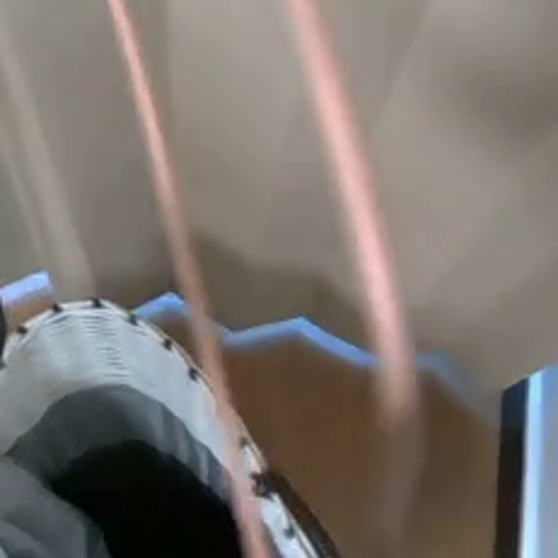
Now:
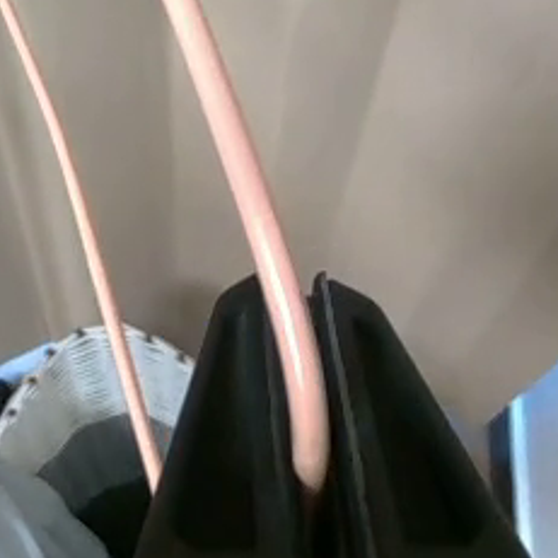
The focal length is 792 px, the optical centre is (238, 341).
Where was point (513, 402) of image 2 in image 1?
[535, 373]
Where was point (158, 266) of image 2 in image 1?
[154, 211]
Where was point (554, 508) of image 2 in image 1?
out of view
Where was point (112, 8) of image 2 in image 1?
out of view
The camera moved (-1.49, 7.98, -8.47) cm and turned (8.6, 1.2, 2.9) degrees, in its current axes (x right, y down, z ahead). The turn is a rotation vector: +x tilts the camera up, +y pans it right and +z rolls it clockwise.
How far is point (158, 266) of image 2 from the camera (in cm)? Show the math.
In image 1: (154, 211)
Lens distortion: small
With the camera's turn undone = (154, 211) rotated by (-8.6, -1.2, -2.9) degrees = (135, 336)
Parallax in y = 336 - 266 = 70 px
Pixels from centre = 336 - 341 = -5 px
Depth = (focal length * move down - pixels from centre * move ahead) / parallax = (792 * 7.98 - (-5) * (-8.47)) / 70 = (6320.16 - 42.35) / 70 = 6277.81 / 70 = 89.7 cm
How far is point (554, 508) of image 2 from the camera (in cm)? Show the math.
In image 1: out of view, so can't triangulate
Estimated depth ≈ 93.8 cm
